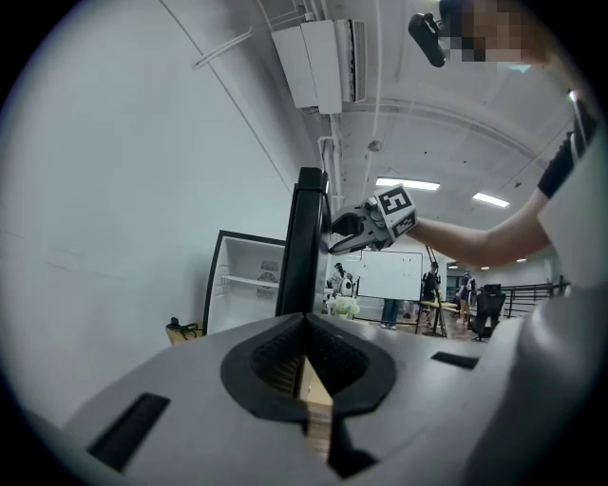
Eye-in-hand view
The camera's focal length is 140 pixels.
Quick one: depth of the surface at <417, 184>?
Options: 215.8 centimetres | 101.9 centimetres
215.8 centimetres
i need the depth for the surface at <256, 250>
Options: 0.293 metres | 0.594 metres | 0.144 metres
0.594 metres
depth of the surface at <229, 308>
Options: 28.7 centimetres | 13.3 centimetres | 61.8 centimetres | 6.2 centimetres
61.8 centimetres
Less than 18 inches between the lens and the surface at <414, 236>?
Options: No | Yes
Yes
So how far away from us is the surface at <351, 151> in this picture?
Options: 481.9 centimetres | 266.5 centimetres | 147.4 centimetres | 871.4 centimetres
266.5 centimetres
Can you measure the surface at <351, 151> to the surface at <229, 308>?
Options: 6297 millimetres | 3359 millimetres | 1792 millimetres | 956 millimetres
3359 millimetres
